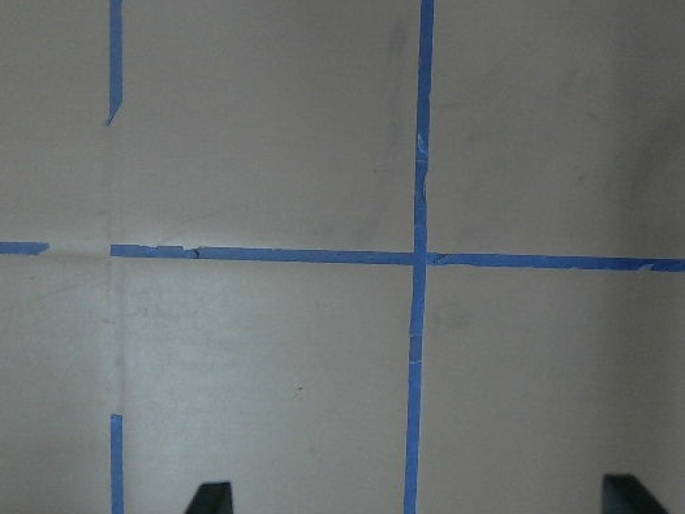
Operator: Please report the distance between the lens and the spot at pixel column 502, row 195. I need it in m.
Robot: 0.474
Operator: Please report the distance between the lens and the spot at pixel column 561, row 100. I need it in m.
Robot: 0.466
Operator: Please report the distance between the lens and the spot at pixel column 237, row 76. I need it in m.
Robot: 0.483
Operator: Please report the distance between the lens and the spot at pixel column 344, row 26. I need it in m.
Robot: 0.475
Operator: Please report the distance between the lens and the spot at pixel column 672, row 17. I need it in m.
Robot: 0.456
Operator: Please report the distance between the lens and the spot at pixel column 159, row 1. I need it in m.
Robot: 0.484
